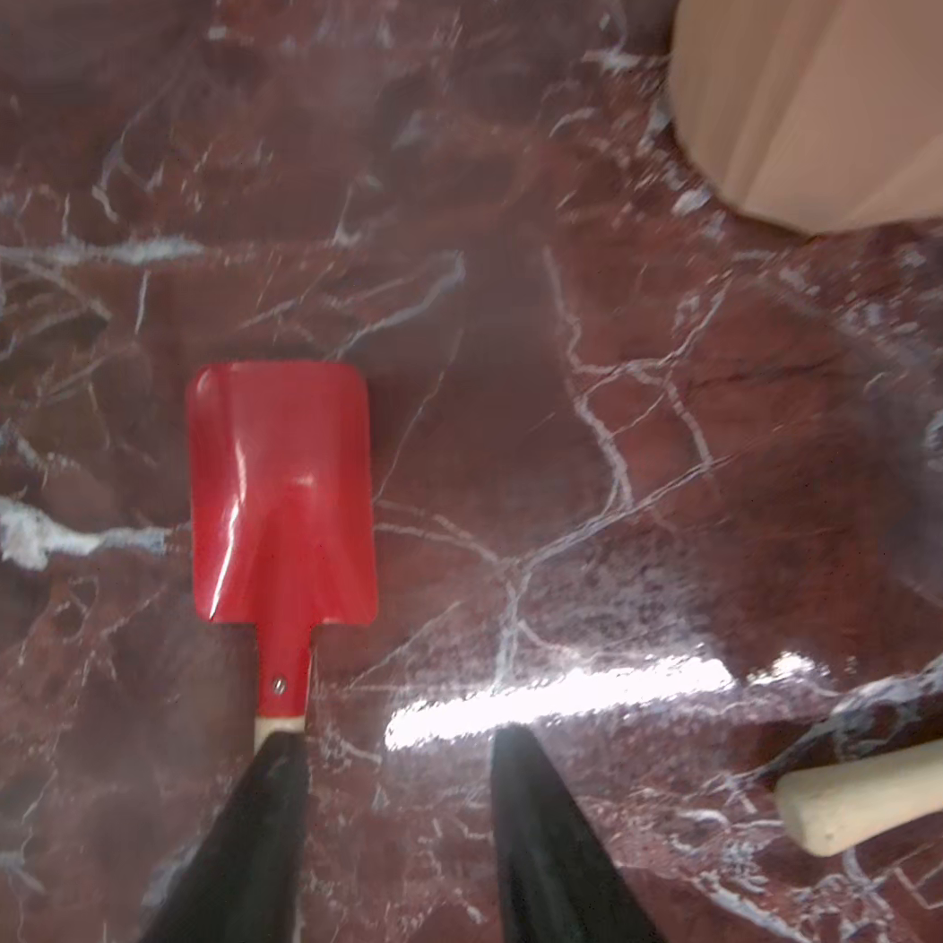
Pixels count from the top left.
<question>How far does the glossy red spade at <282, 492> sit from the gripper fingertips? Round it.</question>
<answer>5 inches</answer>
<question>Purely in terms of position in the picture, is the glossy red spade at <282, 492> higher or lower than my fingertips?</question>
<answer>higher</answer>
